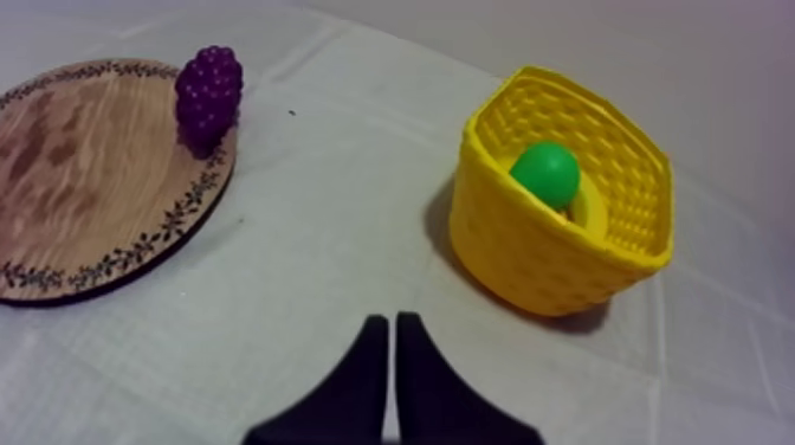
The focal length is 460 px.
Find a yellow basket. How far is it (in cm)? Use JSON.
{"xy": [553, 264], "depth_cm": 29.4}
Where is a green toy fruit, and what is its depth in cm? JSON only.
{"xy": [544, 171], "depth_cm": 40.1}
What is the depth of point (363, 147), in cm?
42.6
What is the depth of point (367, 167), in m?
0.410
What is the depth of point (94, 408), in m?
0.206
